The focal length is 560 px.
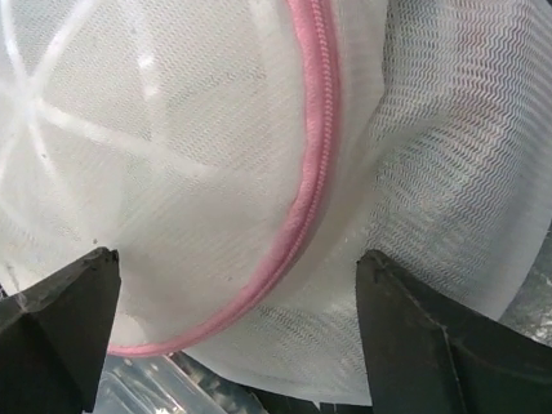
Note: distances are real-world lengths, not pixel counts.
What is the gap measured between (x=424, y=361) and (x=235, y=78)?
6.7 centimetres

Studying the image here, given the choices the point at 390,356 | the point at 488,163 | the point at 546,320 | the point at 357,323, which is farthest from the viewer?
the point at 546,320

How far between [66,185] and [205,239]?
1.69 inches

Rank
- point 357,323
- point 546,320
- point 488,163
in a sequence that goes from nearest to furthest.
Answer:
1. point 488,163
2. point 357,323
3. point 546,320

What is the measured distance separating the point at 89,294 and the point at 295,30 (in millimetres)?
71

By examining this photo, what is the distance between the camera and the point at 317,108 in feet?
0.368

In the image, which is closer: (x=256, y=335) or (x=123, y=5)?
(x=123, y=5)

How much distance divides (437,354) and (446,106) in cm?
6.3

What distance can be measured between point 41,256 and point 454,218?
0.118 metres

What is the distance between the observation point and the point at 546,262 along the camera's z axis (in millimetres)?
196

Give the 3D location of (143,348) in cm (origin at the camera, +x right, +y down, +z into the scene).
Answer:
(-3.9, 4.1, 16.3)

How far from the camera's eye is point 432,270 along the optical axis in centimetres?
13.9

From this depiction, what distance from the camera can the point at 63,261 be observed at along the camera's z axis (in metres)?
0.160

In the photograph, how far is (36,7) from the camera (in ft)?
0.443

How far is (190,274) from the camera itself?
14.2 cm

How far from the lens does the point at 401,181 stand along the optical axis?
0.434 feet

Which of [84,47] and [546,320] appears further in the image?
[546,320]

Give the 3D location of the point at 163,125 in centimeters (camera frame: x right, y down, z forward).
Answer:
(-2.6, -1.9, 12.7)

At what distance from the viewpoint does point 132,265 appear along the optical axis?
0.149m

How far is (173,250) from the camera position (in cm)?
14.0

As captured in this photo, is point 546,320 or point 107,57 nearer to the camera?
point 107,57

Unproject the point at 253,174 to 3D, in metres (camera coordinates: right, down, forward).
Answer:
(-0.005, -0.007, 0.123)

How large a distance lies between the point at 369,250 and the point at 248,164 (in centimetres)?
4.0
